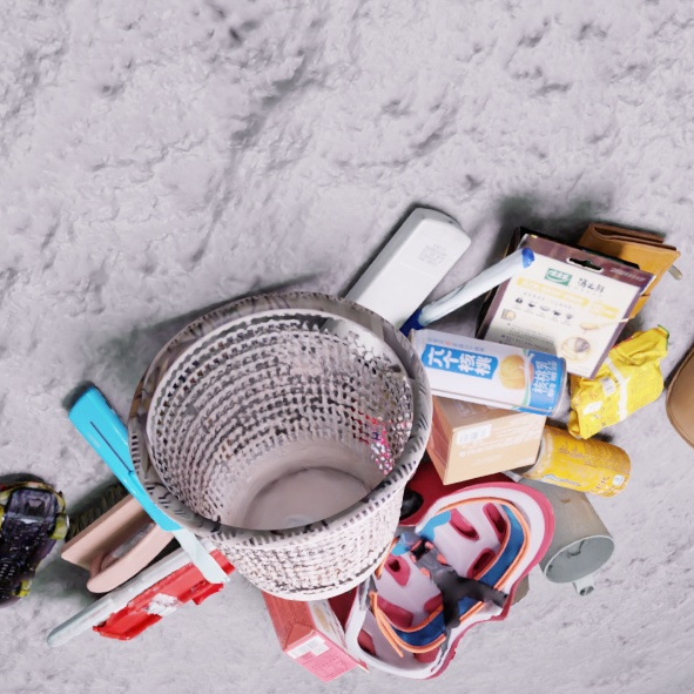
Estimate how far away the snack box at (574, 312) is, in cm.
91.2
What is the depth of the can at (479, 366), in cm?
91.3
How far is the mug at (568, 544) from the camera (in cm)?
118.9
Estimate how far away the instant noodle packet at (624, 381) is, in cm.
105.2
